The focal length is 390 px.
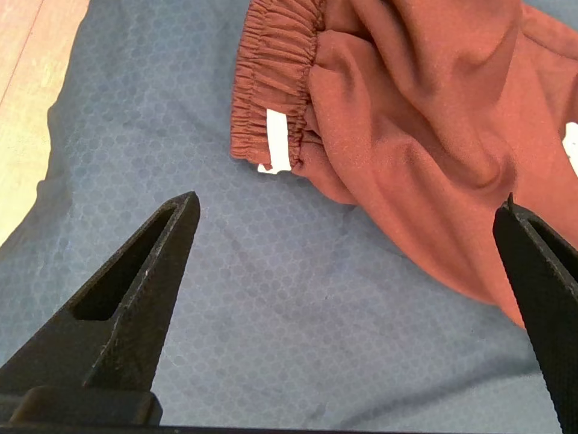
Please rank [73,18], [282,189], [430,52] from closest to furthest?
[430,52] → [282,189] → [73,18]

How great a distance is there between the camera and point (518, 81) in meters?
0.24

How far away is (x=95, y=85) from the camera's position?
0.24 meters

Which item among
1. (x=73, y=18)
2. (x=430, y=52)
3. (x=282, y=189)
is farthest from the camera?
(x=73, y=18)

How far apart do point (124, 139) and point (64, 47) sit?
28.41 inches

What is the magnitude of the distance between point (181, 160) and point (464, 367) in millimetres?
243

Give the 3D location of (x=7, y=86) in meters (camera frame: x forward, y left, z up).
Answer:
(0.771, 0.530, 0.246)

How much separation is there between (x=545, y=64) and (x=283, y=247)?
219mm

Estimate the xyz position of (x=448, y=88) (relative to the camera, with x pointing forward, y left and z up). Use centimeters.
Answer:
(19.2, -8.1, 6.5)

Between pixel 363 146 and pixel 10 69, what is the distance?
2.765ft

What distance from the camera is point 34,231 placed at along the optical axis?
235 millimetres

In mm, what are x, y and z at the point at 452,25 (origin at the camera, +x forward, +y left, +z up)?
(190, -82, 96)

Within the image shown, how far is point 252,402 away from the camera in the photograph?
0.801 ft

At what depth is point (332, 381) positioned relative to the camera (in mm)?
256

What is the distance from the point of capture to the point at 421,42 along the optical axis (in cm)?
18.6

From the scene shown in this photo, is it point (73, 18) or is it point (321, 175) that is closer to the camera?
point (321, 175)

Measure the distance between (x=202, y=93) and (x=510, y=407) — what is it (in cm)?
31.1

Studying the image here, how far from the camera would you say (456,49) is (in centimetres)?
19.1

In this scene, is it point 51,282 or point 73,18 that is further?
point 73,18

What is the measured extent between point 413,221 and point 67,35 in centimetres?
84.9

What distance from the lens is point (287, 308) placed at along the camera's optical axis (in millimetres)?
249

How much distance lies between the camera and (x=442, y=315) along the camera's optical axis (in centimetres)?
27.4
